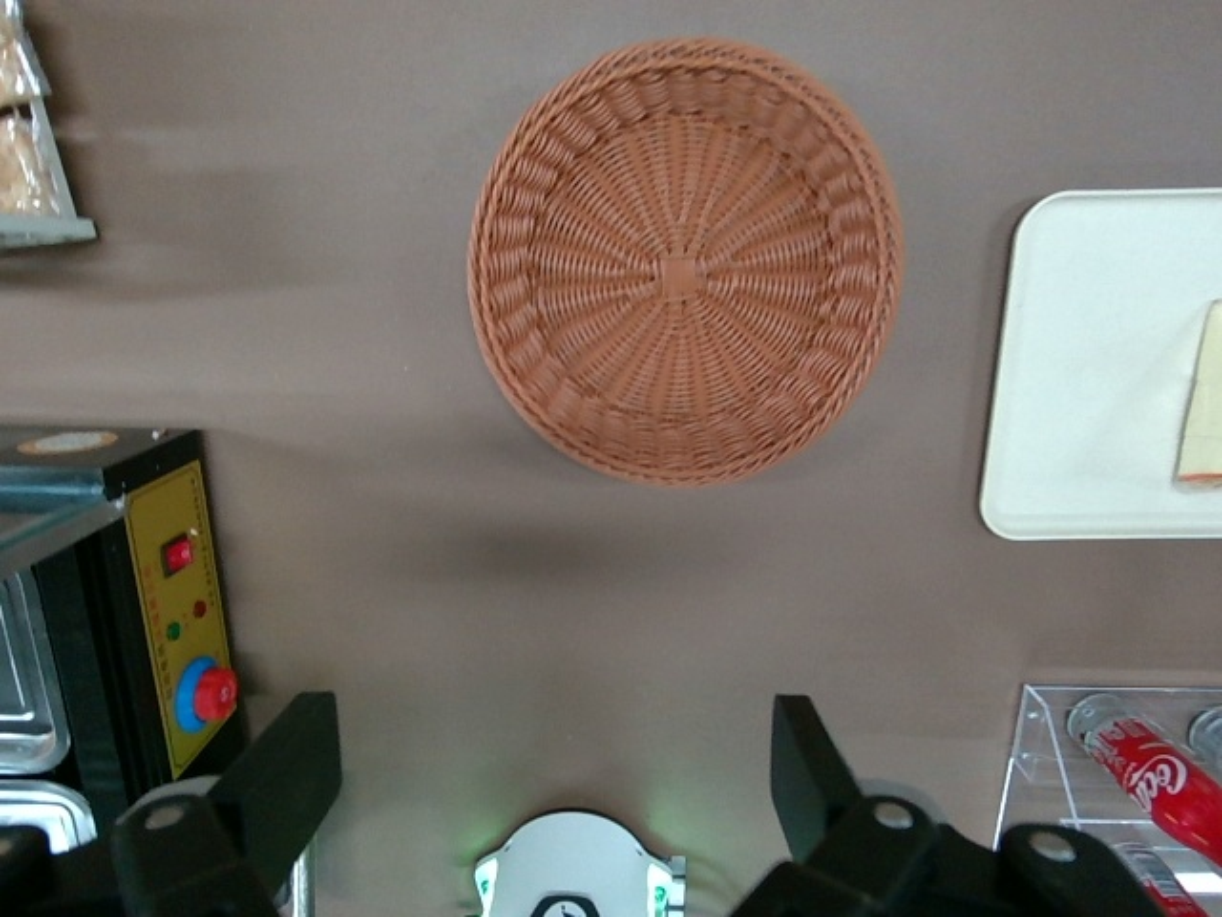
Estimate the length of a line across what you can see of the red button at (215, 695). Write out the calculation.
Physical span ~ 4.3 cm
Edges: (215, 667), (215, 721)
Span in the image = 721 - 667 = 54 px
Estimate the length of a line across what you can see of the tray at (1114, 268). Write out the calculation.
Physical span ~ 26.8 cm
Edges: (1100, 191), (1100, 537)
Span in the image = 537 - 191 = 346 px
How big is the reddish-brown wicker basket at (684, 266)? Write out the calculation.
Physical span ~ 28.9 cm
Edges: (684, 41), (684, 484)
Span in the image = 484 - 41 = 443 px
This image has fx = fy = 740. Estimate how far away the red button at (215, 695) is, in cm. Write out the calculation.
Depth = focal length * physical span / span in the image = 740 * 4.3 / 54 = 58.9 cm
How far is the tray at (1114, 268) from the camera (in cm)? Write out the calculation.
Depth = focal length * physical span / span in the image = 740 * 26.8 / 346 = 57.3 cm
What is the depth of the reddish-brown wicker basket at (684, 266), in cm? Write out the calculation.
Depth = focal length * physical span / span in the image = 740 * 28.9 / 443 = 48.3 cm
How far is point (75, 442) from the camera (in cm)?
53.9
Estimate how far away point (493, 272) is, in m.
0.511
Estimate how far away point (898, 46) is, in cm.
50.6
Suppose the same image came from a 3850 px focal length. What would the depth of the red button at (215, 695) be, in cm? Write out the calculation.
Depth = focal length * physical span / span in the image = 3850 * 4.3 / 54 = 306.6 cm
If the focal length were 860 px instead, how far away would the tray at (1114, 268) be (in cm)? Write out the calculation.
Depth = focal length * physical span / span in the image = 860 * 26.8 / 346 = 66.6 cm
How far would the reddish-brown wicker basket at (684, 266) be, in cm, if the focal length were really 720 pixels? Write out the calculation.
Depth = focal length * physical span / span in the image = 720 * 28.9 / 443 = 47.0 cm
